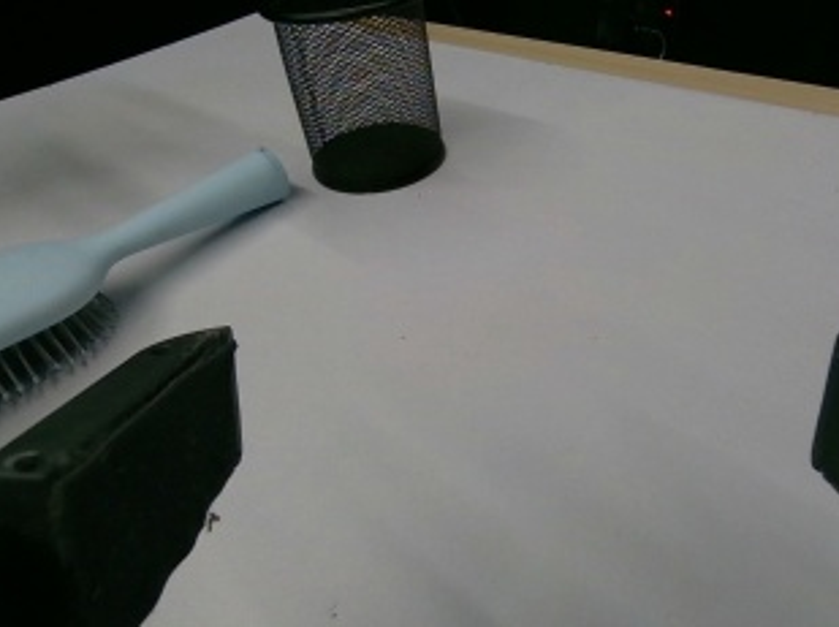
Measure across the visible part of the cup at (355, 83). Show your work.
Actual size ≈ 7.5 cm
Opposite edges: (292, 91), (430, 74)
Size in the image = √((430 - 292)² + (91 - 74)²) = 139 px
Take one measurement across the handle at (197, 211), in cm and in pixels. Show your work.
Actual size ≈ 10.3 cm
Opposite edges: (106, 259), (282, 168)
Size in the image = √((282 - 106)² + (259 - 168)²) = 198 px
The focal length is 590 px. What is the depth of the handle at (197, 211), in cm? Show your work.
Distance from the camera = focal length × actual size / size in the image = 590 × 10.3 / 198 = 30.7 cm
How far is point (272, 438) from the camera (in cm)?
21.5
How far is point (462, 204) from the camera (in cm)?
32.0
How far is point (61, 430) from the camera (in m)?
0.061
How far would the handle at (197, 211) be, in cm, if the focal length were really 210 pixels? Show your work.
Distance from the camera = focal length × actual size / size in the image = 210 × 10.3 / 198 = 10.9 cm
